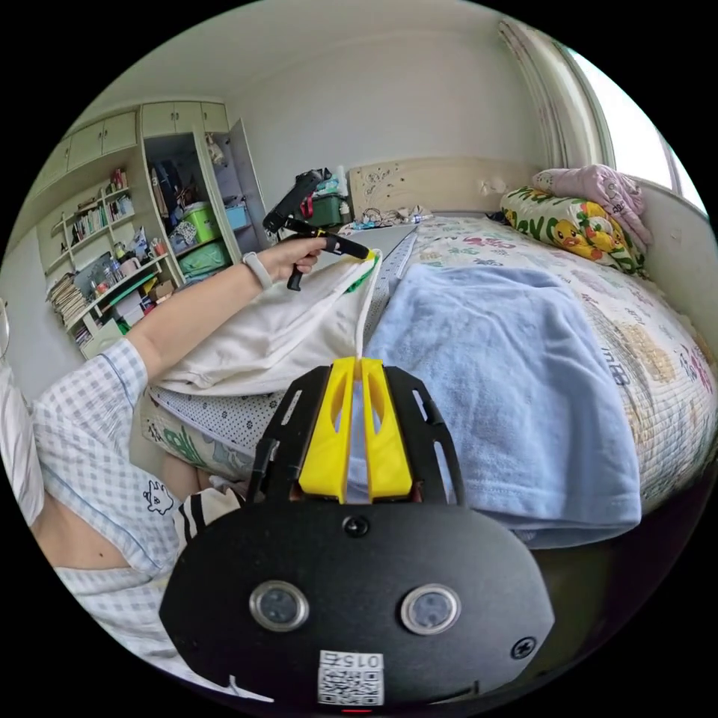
Say the depth of the surface at x=366, y=182. Reply in plain English. Looks like 77.2 in.
I'd like to know the distance between the surface at x=366, y=182 and the surface at x=381, y=240. Reply in plain English. That's roughly 65.9 in.
Estimate how far from the lens the surface at x=321, y=221 is. Reply in plain English. About 84.2 in from the camera.
Compared with the surface at x=381, y=240, is the surface at x=522, y=255 closer to the camera? Yes.
How much distance separates the camera from the surface at x=450, y=343? Reply in plain English. Approximately 9.3 in.
From where this photo was taken, how far away is the surface at x=520, y=393? Reply in plain English. 6.9 in from the camera.
Distance, the surface at x=321, y=221 to the surface at x=521, y=414? Reply in plain English. Roughly 105.4 in in a straight line.
